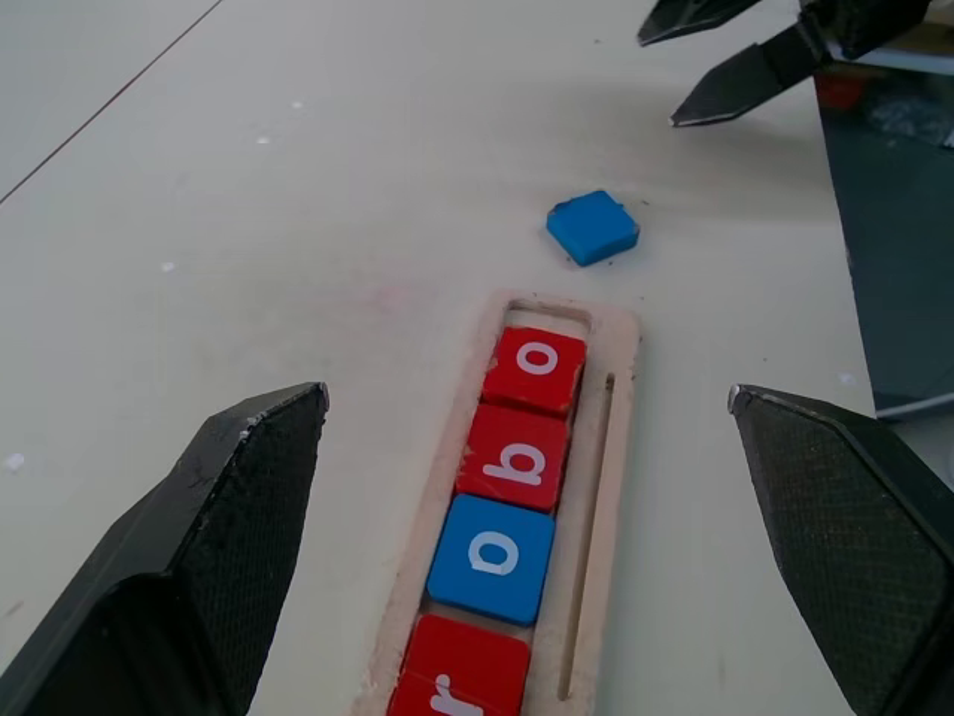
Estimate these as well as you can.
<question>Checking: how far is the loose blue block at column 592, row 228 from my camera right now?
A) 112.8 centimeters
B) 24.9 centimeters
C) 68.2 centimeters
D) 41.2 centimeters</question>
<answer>B</answer>
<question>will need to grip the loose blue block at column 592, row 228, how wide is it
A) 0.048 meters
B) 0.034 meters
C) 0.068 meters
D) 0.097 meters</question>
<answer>B</answer>
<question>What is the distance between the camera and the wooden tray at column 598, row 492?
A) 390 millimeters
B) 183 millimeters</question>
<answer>B</answer>
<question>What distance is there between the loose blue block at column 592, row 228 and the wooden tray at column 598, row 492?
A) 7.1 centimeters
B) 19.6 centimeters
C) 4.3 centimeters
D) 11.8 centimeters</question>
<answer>D</answer>
